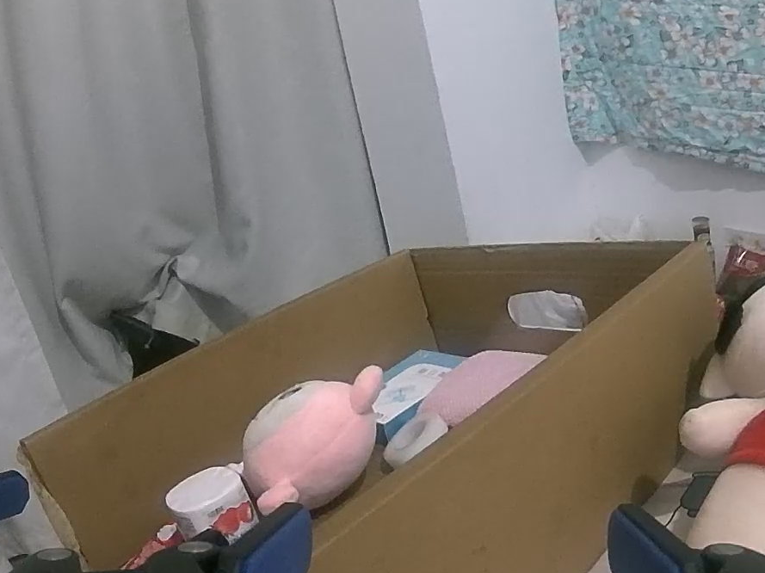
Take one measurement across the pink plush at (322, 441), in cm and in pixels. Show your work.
Actual size ≈ 6.9 cm
Edge pixels: (243, 461), (375, 428)
Apparent size = √((375 − 243)² + (461 − 428)²) = 136 px
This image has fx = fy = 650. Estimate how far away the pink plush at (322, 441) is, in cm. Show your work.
Distance = focal length × actual size / apparent size = 650 × 6.9 / 136 = 33.0 cm
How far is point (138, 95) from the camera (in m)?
1.362
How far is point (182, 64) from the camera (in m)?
1.416
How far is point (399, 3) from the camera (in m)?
1.484
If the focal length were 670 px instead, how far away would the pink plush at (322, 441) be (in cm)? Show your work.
Distance = focal length × actual size / apparent size = 670 × 6.9 / 136 = 34.0 cm
